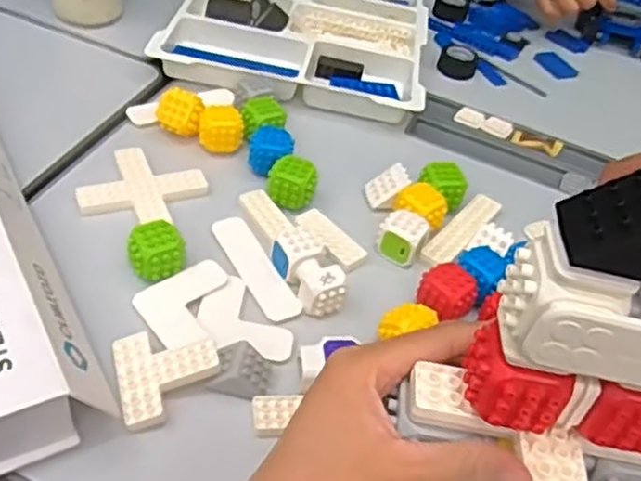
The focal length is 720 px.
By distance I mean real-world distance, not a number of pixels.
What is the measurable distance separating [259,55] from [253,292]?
33.8 cm

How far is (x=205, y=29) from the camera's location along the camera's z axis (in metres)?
0.752

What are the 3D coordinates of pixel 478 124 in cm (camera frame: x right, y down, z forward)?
(16.0, -11.8, 74.0)

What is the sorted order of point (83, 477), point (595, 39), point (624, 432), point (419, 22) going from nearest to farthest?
point (624, 432), point (83, 477), point (419, 22), point (595, 39)

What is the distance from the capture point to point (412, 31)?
818 millimetres

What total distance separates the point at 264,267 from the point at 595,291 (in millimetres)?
335

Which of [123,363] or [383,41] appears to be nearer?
[123,363]

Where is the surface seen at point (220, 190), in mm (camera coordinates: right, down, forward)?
(-83, -41, 596)

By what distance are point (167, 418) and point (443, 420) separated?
213 millimetres

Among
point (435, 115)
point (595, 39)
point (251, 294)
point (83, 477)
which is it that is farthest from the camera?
point (595, 39)

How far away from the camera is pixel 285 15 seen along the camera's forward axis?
0.770m

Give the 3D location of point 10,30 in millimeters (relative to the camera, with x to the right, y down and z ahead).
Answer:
(-328, -222, 752)

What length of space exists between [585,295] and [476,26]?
749 mm

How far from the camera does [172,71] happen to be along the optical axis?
70.2cm

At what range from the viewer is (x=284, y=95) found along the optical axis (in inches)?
27.54

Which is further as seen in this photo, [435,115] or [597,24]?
[597,24]

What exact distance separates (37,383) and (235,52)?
482mm

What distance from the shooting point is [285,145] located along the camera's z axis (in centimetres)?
61.1

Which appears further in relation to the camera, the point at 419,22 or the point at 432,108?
the point at 419,22

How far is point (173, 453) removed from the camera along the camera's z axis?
1.377ft

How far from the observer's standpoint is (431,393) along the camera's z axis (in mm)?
283

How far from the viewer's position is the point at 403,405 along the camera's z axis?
28.9 cm

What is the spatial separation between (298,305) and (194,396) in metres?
0.108
